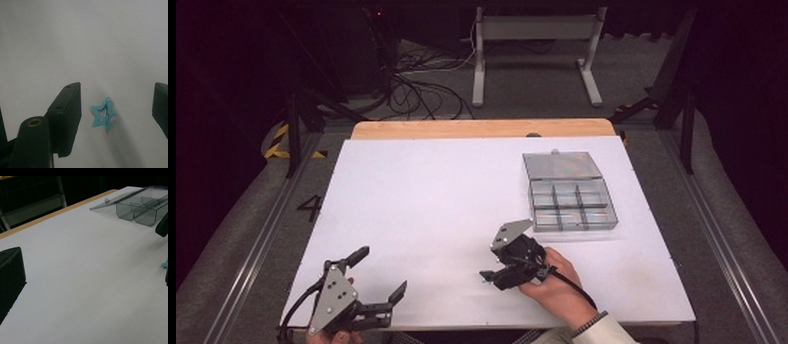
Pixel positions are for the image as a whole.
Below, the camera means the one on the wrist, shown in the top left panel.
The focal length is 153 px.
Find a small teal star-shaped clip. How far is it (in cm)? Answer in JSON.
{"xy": [103, 117], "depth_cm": 14.7}
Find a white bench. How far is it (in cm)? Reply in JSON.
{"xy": [128, 42], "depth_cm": 17.8}
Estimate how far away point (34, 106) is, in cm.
15.4
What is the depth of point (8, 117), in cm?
15.1
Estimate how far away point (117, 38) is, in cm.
18.1
